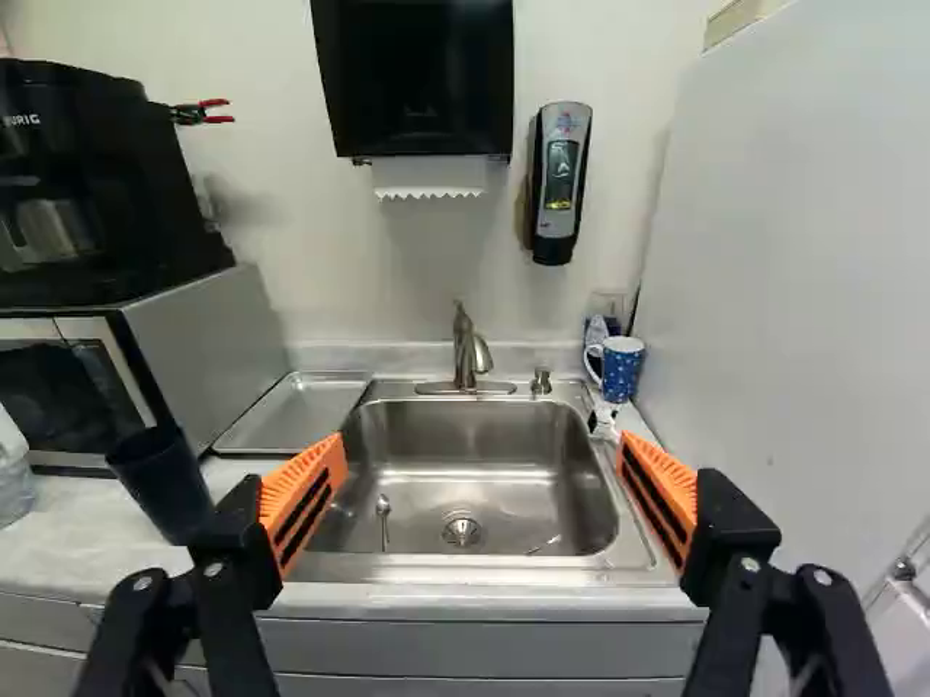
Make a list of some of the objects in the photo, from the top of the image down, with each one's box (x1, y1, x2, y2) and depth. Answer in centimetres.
- black paper towel dispenser: [311, 0, 513, 160]; 51.6 cm
- red handled pliers: [170, 99, 235, 125]; 63.1 cm
- soap dispenser: [525, 102, 593, 266]; 64.8 cm
- silver microwave: [0, 264, 289, 473]; 63.1 cm
- blue mug: [584, 337, 645, 404]; 76.3 cm
- metal tray: [212, 372, 371, 456]; 83.6 cm
- stainless steel sink: [289, 380, 657, 584]; 86.8 cm
- black cup: [106, 425, 214, 546]; 44.9 cm

